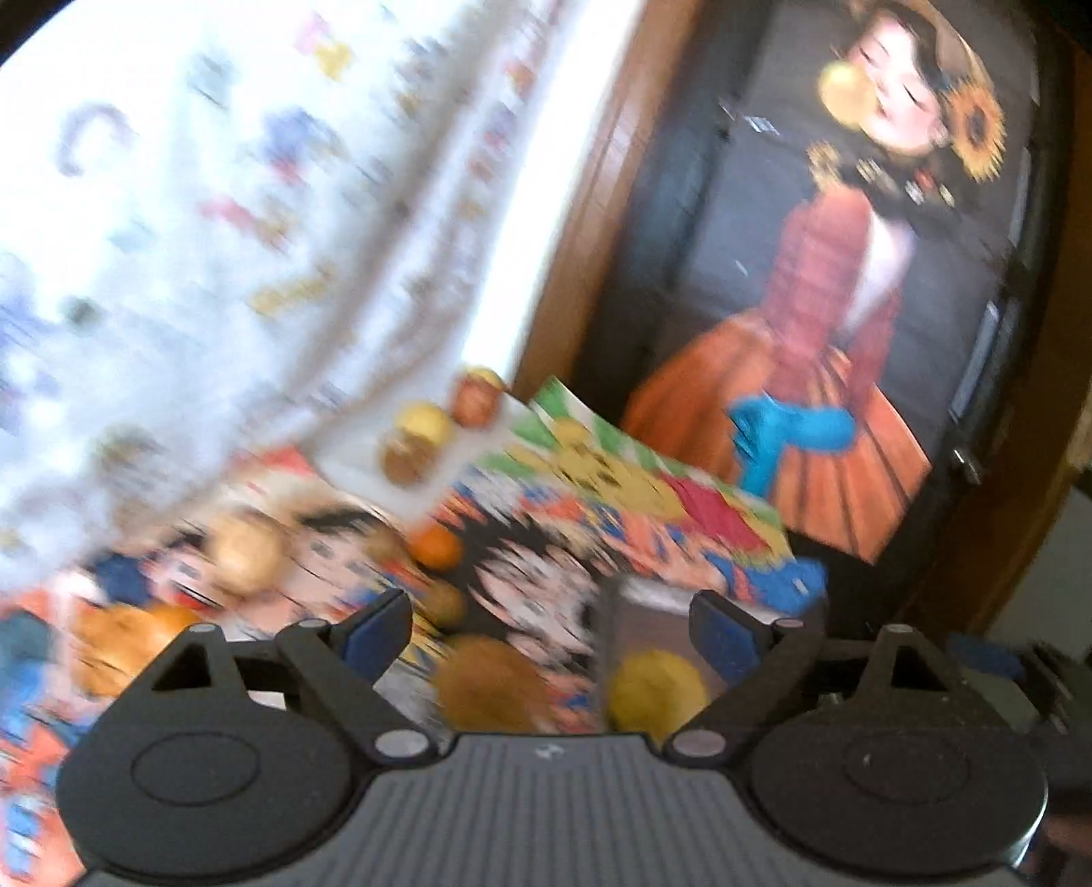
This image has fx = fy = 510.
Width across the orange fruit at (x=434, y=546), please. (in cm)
3.7 cm
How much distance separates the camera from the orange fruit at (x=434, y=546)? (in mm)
343 mm
